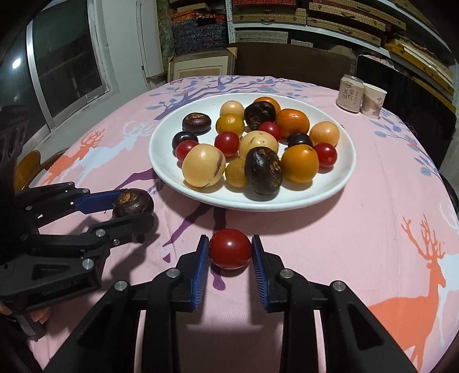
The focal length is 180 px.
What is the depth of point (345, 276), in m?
0.111
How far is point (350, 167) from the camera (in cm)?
14.6
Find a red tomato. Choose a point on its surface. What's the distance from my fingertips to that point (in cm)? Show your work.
Where the fingertips would meet: at (232, 244), depth ~ 12.9 cm
Red tomato: at (230, 248), depth ~ 10.9 cm
Forward = object depth - fingertip depth = 10.9 - 12.9 = -2.0 cm
Right of the fingertips ~ -0.1 cm
Down from the fingertips ~ -0.3 cm
Total distance = sqrt(forward**2 + right**2 + down**2) = sqrt((-2.0)**2 + (-0.1)**2 + (-0.3)**2) = 2.0 cm
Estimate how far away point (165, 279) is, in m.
0.072
